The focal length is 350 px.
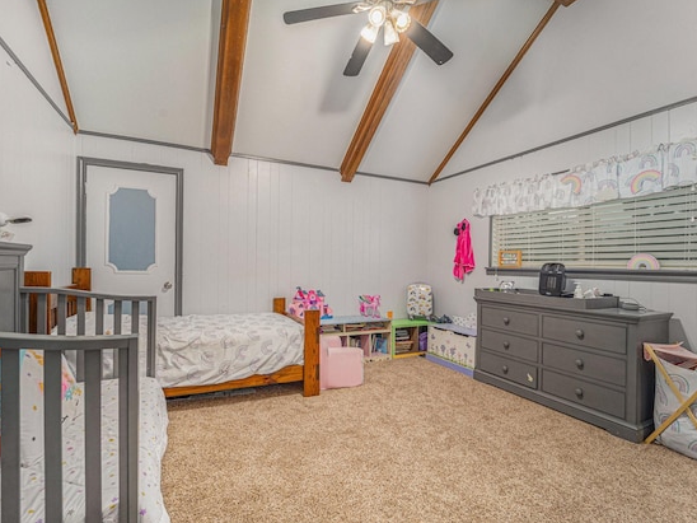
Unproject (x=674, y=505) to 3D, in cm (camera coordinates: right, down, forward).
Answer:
(152, 114, 169)

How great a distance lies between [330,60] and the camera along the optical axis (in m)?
3.10

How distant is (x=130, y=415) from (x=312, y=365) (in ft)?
6.95

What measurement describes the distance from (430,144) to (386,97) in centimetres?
104

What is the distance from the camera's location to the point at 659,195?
259cm

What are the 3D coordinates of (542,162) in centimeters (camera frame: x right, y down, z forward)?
(185, -95, 341)

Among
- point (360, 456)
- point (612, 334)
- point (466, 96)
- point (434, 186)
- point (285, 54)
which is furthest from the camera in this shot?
point (434, 186)

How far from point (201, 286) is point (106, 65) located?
2.04 meters

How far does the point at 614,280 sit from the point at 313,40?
10.2 ft

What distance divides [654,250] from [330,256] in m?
2.93

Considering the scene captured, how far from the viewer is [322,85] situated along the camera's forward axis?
130 inches

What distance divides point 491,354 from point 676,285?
142cm

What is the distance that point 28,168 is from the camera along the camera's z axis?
7.22 ft

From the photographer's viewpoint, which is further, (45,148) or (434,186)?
(434,186)

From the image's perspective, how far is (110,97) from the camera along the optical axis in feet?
9.70

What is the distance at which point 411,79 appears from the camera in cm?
345

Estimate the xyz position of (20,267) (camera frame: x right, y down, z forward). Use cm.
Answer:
(-172, 3, 181)

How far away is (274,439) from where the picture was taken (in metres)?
2.22

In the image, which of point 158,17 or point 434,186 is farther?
point 434,186

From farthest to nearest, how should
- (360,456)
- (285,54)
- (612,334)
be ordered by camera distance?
(285,54), (612,334), (360,456)

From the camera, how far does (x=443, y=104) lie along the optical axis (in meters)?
3.77

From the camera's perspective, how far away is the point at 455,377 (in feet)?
11.5

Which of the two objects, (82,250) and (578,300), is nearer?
(578,300)
